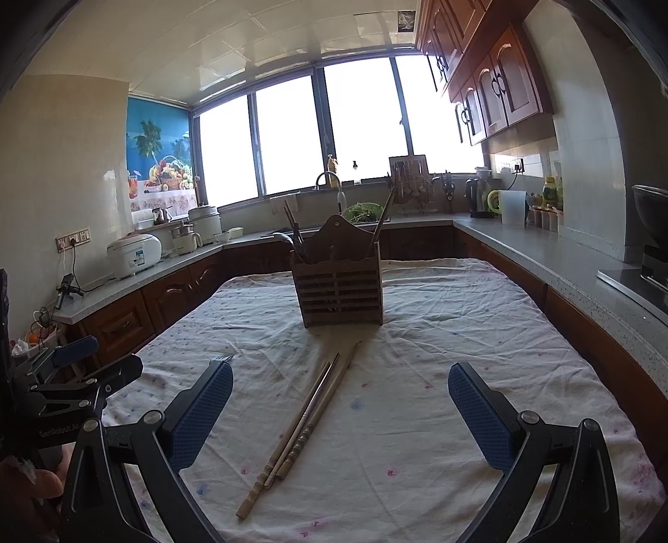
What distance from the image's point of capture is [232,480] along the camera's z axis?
164 millimetres

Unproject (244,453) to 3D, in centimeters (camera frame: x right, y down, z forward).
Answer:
(-8.9, 17.7, 19.8)

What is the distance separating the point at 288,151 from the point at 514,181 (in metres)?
1.79

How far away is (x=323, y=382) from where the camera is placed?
0.975 ft

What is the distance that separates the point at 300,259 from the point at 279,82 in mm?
2258

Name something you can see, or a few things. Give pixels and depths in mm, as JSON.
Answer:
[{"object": "utensil holder", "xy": [338, 289], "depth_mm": 425}, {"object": "chopsticks", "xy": [300, 423], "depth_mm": 232}, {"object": "tablecloth", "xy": [460, 314], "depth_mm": 407}]

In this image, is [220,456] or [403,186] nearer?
[220,456]

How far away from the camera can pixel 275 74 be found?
72.22 inches

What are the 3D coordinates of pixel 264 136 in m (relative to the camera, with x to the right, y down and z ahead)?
(-0.634, -1.242, 2.086)

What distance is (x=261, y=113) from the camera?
2026mm

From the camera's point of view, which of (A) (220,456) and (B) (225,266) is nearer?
(A) (220,456)

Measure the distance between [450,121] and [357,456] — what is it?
2.18 m

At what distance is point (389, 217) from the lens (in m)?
1.61

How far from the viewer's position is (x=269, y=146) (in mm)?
2105

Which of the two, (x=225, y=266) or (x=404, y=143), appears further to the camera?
(x=404, y=143)

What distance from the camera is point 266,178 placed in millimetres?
2197

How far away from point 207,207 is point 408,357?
1958mm

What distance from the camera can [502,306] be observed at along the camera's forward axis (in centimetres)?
39.8
